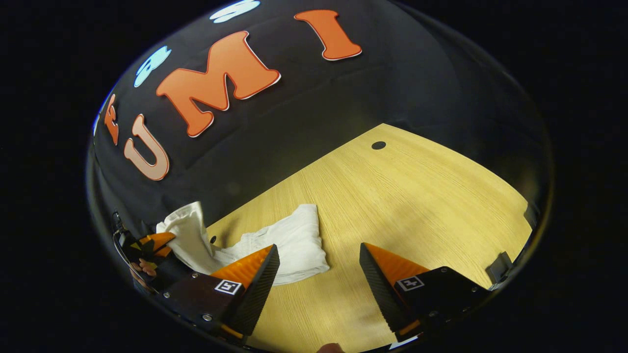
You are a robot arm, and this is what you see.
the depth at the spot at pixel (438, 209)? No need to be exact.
~0.25 m
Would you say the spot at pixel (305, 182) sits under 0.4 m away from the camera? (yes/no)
No
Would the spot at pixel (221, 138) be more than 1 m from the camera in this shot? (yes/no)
No
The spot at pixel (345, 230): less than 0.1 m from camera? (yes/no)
No
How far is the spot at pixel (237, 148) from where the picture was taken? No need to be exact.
~0.47 m
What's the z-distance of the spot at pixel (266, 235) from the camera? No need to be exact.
~0.39 m
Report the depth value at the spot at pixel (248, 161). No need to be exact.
~0.51 m
